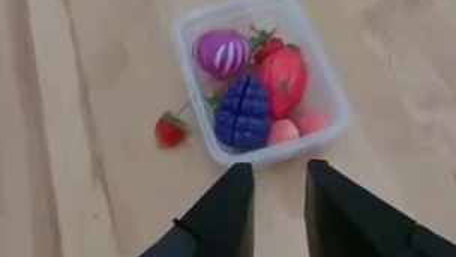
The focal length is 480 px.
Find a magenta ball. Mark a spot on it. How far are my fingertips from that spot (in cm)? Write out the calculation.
Where the fingertips would meet: pixel (276, 182), depth ≈ 10.9 cm
Magenta ball: pixel (222, 53), depth ≈ 44.4 cm
Ahead = object depth − fingertip depth = 44.4 − 10.9 = 33.5 cm
Right of the fingertips ≈ -1.6 cm
Down from the fingertips ≈ -6.2 cm
Distance = √(ahead² + right² + down²) = √(33.5² + (-1.6)² + (-6.2)²) = 34.1 cm
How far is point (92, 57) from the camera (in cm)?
51.8
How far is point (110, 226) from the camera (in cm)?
41.1
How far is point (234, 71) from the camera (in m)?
0.457
